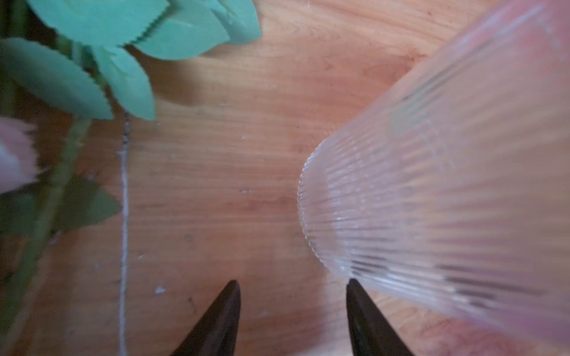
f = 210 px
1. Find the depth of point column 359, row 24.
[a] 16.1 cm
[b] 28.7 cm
[a]
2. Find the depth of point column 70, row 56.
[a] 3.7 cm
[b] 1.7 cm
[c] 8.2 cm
[c]
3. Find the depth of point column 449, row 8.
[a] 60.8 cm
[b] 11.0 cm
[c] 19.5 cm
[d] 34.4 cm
[c]
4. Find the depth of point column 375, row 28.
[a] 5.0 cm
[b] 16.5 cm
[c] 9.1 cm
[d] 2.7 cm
[b]
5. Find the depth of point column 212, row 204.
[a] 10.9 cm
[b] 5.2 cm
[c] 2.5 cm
[a]
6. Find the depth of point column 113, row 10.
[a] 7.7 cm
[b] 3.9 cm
[a]
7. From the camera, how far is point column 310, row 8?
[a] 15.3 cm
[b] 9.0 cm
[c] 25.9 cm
[a]
